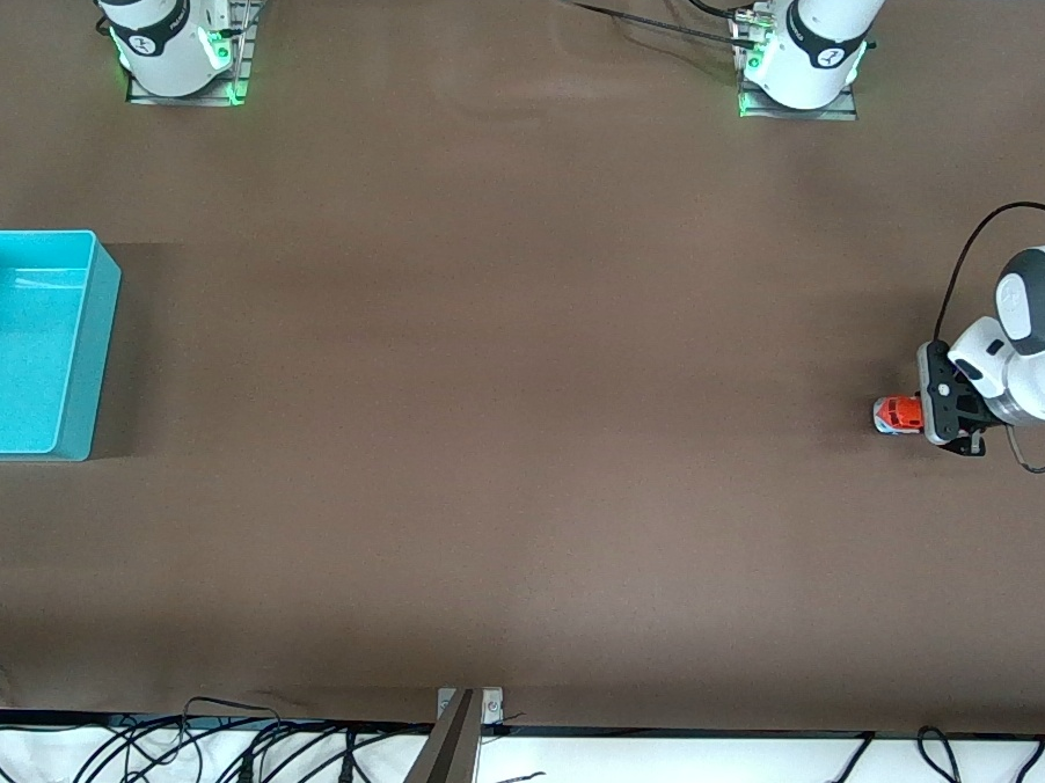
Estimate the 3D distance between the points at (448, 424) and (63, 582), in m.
0.555
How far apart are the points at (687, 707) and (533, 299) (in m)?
0.591
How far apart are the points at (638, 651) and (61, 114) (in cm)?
122.3
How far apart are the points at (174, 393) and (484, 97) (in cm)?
67.5
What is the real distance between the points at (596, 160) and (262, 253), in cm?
54.6
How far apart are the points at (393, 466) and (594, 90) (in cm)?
69.5
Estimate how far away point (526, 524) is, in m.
1.032
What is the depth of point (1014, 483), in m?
1.053
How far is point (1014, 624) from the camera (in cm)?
99.6
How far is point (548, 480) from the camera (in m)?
1.056
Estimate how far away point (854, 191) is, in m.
1.199
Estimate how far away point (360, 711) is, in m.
0.957
